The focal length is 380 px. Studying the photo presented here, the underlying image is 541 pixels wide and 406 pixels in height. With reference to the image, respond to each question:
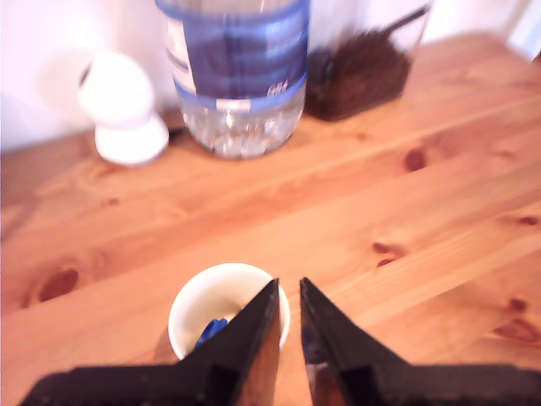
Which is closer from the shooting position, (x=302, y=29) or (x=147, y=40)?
(x=302, y=29)

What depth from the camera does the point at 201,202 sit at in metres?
0.429

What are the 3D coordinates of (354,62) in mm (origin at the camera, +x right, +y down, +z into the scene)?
(105, -174, 475)

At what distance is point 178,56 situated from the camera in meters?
0.376

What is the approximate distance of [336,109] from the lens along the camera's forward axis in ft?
1.628

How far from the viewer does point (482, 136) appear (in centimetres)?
48.8

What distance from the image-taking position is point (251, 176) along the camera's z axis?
454 mm

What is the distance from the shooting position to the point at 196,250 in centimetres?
38.9

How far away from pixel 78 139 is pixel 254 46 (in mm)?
284

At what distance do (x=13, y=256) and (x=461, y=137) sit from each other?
530 millimetres

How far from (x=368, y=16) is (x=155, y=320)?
1.563 ft

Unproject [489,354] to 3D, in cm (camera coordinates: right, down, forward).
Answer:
(18.1, 12.5, 31.8)

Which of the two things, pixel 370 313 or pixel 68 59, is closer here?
pixel 370 313

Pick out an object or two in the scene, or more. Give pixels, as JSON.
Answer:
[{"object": "blue capsule", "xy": [211, 329]}, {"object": "cup", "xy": [226, 315]}]

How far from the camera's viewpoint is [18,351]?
328 mm

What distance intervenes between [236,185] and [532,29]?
2.154 ft

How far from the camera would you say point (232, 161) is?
47.1cm

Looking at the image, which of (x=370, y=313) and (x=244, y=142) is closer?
(x=370, y=313)
